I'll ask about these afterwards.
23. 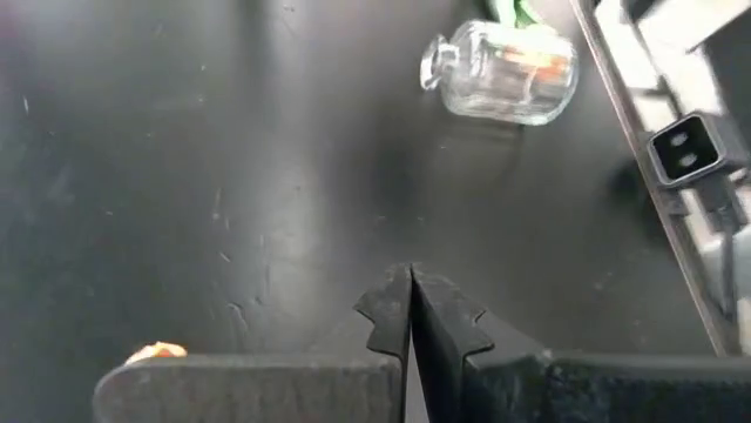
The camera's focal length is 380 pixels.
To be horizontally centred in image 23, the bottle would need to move left.
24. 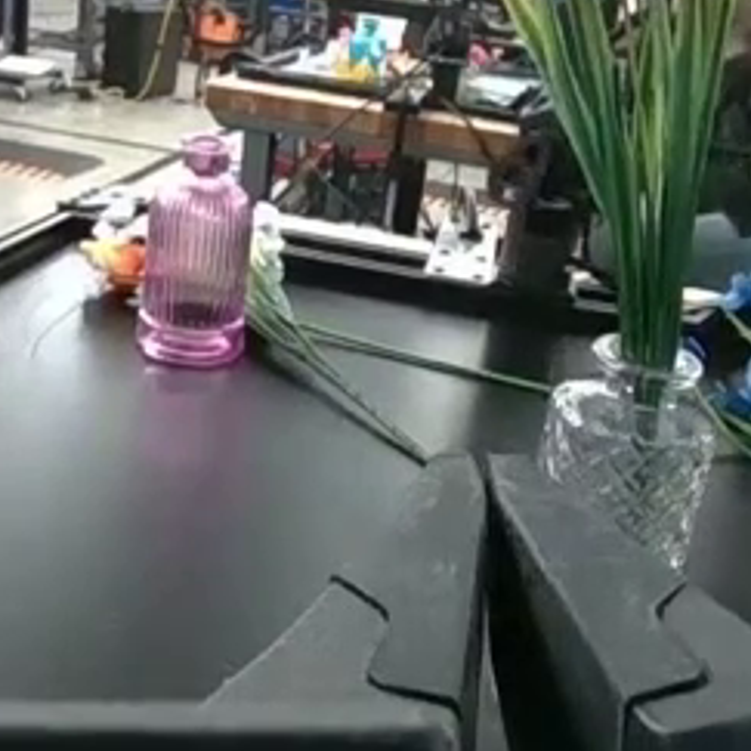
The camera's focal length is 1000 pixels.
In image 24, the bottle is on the left.
